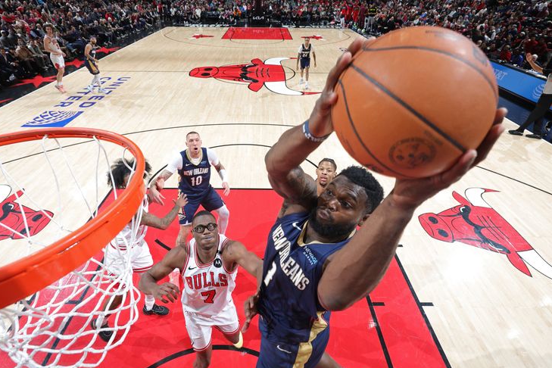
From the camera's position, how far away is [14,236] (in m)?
4.00

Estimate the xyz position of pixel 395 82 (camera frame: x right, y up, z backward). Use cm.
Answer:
(35, 30, -93)

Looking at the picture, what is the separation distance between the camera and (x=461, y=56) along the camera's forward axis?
0.94 meters

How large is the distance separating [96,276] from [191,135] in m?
1.87

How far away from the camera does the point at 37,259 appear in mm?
1256

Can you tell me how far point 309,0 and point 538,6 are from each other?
60.6 ft

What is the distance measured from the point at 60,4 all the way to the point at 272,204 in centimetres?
1896

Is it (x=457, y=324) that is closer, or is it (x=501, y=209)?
(x=457, y=324)

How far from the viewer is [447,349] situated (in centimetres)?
303

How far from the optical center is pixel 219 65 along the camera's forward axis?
12072mm

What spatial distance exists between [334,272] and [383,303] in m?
2.55

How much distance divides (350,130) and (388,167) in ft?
0.55

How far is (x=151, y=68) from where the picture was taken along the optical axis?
11.6 m

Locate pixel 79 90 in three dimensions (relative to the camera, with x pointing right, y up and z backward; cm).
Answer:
(-585, 278, -927)

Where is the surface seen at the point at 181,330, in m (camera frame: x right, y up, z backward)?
(-0.91, -1.41, -3.08)

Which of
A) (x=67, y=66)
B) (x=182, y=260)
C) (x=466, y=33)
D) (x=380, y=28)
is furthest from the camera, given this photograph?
(x=380, y=28)

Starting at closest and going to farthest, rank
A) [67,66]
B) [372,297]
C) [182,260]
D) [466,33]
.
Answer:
[182,260]
[372,297]
[67,66]
[466,33]

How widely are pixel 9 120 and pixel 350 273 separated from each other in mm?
9149

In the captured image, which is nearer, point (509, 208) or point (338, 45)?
point (509, 208)

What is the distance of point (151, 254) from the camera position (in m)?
3.86

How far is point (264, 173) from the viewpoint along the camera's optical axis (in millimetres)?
5518

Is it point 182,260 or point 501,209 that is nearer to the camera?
point 182,260

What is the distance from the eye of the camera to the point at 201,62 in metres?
12.6
